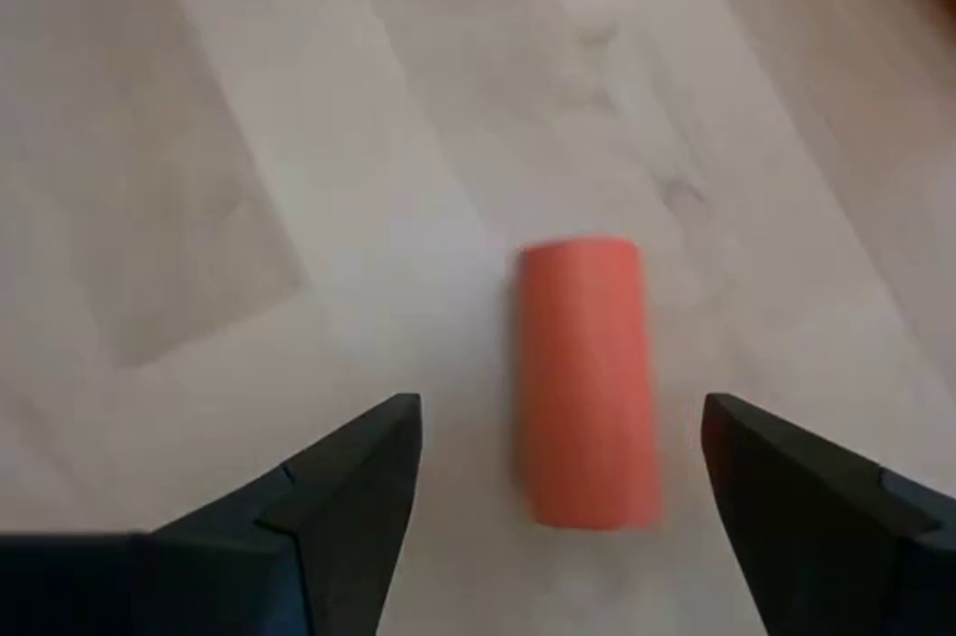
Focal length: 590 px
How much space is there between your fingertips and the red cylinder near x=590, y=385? 0.012 meters
